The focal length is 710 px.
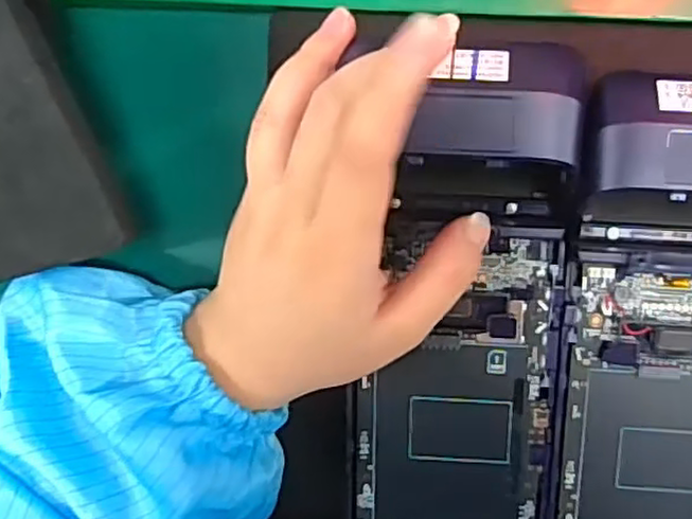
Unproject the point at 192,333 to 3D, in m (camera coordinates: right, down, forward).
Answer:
(-0.051, 0.026, 0.262)

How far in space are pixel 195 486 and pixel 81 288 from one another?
0.279 ft

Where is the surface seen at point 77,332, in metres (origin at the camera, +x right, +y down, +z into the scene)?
(-0.088, 0.025, 0.260)

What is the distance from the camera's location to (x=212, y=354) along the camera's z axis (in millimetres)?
255

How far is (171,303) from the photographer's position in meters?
0.27

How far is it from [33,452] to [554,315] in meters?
0.19

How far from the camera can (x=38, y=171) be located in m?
0.24

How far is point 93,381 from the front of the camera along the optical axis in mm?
252

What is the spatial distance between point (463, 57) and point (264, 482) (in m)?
0.17

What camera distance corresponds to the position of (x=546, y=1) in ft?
0.82

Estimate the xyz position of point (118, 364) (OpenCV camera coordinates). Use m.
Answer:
(-0.074, 0.036, 0.257)

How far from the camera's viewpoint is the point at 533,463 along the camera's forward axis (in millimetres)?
268

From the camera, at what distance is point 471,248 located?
23.0cm

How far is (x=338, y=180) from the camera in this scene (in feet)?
0.68

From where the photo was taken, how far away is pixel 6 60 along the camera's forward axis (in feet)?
0.75

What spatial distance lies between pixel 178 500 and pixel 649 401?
0.17 metres
